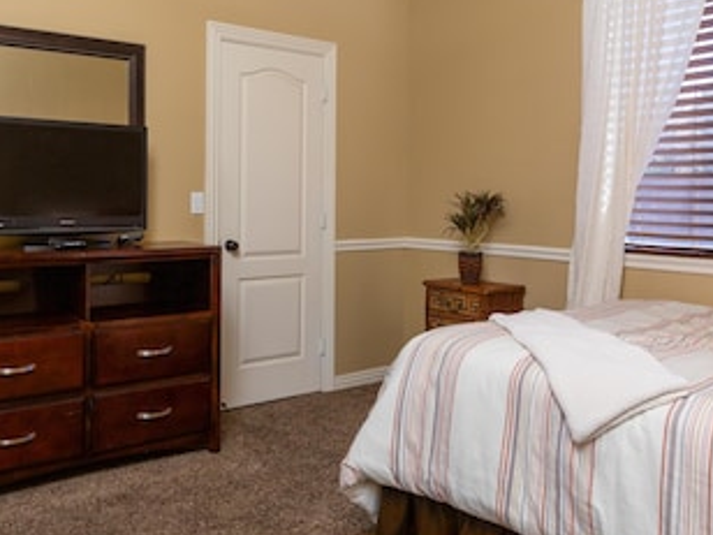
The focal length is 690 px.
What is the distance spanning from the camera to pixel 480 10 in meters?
4.18

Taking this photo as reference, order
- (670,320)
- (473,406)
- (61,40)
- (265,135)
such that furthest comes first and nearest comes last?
(265,135)
(61,40)
(670,320)
(473,406)

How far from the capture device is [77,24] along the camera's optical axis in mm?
3248

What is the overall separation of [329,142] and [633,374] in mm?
2867

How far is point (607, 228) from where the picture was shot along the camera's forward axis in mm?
3504

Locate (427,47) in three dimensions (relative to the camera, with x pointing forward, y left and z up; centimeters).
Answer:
(455, -46, 149)

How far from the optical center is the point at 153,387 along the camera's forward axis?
313 centimetres

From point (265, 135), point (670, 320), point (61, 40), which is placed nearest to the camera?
point (670, 320)

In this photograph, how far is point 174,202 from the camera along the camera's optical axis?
12.1ft

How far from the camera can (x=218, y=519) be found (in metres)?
2.64

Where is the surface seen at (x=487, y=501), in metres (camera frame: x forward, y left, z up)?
(2.04, -0.35, -0.64)

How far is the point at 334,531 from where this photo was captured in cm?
259

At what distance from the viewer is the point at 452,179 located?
4442 mm

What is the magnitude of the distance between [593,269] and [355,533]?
1791mm

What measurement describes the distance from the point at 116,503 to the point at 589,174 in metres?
2.66

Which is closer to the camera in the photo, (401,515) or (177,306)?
(401,515)

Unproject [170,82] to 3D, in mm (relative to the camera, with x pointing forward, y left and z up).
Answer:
(3604, 1026, 1019)

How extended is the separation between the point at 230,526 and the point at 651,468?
152 cm

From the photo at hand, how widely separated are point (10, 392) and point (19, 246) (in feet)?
2.52

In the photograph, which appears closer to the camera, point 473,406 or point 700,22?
point 473,406

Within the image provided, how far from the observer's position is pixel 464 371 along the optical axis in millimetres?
2129

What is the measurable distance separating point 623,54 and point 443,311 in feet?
5.40

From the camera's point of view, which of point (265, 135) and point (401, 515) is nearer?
point (401, 515)
